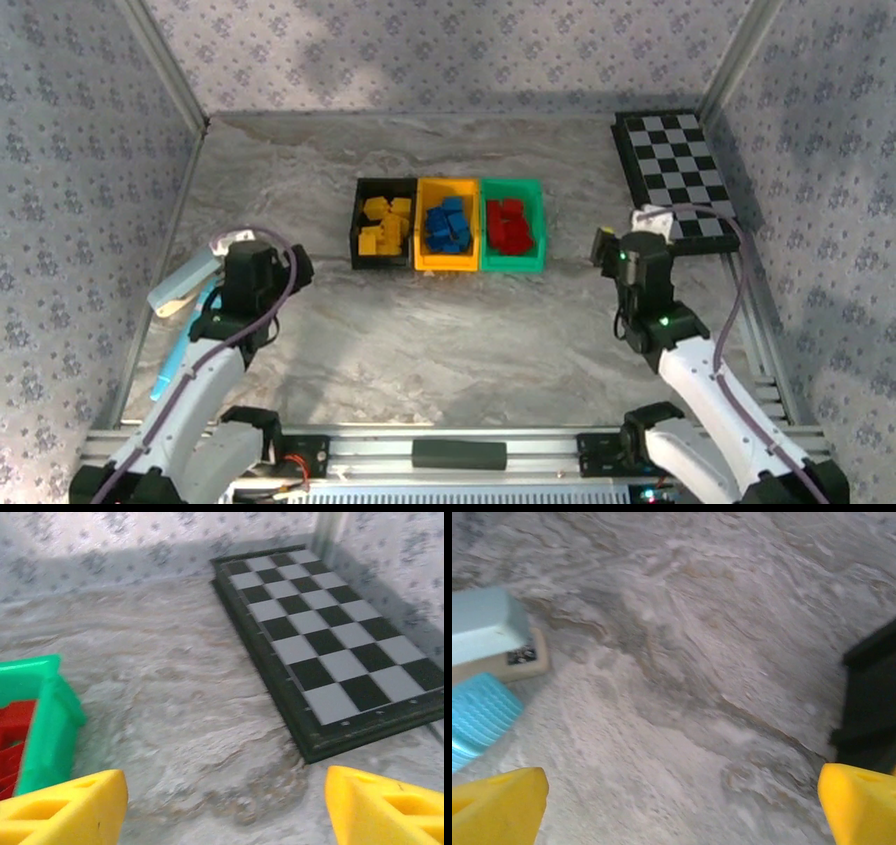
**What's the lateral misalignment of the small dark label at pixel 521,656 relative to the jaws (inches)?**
Left 4.9 in.

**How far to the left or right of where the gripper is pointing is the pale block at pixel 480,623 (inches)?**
Left 4.9 in.

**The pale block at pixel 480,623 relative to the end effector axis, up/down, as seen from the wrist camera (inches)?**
Up 1.2 in.

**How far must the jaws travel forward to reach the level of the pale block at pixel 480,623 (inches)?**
3.7 in.

